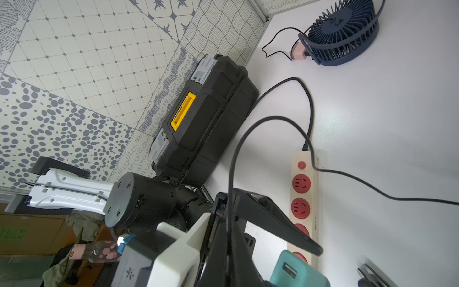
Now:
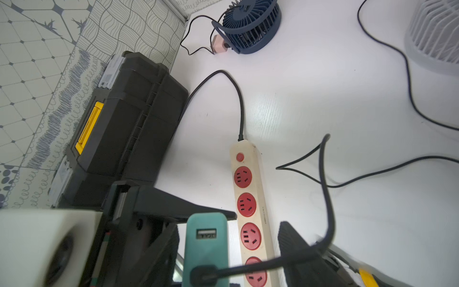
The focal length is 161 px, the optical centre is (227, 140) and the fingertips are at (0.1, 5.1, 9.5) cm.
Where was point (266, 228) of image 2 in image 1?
[315, 234]
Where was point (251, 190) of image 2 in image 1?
[307, 197]
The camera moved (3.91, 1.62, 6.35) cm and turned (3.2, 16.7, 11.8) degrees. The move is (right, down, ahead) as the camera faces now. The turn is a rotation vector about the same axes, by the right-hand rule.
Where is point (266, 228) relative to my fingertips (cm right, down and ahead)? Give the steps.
Same point in image 1: (315, 234)
Lens distortion: small, but non-square pixels can throw off triangulation
Depth by eye: about 26.7 cm
Right of the camera: about 6.6 cm
Down from the camera: about 13.5 cm
Offset = (right, down, depth) - fingertips = (6.6, 13.5, 26.7) - (0.1, 5.1, 9.5) = (6.5, 8.4, 17.2) cm
Would the fingertips close on that exact spot? no
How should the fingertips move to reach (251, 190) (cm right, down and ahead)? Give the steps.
Same point in image 1: (307, 197)
Lens distortion: small
Corrected for the turn = (307, 197) rotated by (-3.2, -16.7, -11.8) degrees = (265, 189)
Parallax in x = 265 - 251 = 14 px
Pixels from centre = 265 - 227 = 38 px
Depth = (focal length * move right - pixels from centre * move ahead) / parallax = (161 * 3.91 - 38 * 6.35) / 14 = (629.51 - 241.3) / 14 = 388.21 / 14 = 27.7 cm
Right of the camera: about 4.2 cm
Down from the camera: about 8.1 cm
Offset = (right, down, depth) - fingertips = (4.2, 8.1, 27.7) - (0.1, 5.1, 9.5) = (4.1, 3.0, 18.2) cm
Would the fingertips close on that exact spot? no
